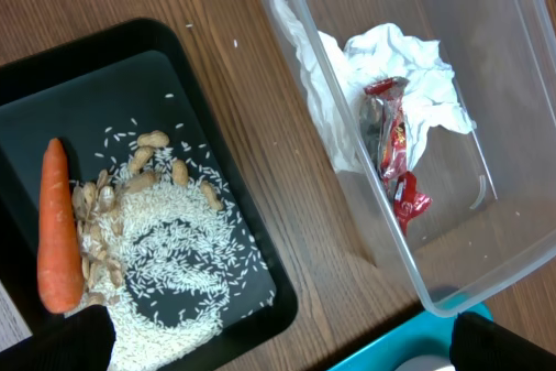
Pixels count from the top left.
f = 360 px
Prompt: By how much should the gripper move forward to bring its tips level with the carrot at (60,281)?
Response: 143 millimeters

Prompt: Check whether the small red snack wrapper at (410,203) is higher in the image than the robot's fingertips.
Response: yes

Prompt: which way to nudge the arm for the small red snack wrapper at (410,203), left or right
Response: right

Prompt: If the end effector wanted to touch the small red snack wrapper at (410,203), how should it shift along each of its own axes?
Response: right: 113 millimeters / down: 70 millimeters / forward: 213 millimeters

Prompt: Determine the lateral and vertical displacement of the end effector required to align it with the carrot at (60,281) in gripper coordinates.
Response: left: 169 millimeters / down: 102 millimeters

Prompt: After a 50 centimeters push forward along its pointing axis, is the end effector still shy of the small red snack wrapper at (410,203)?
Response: no

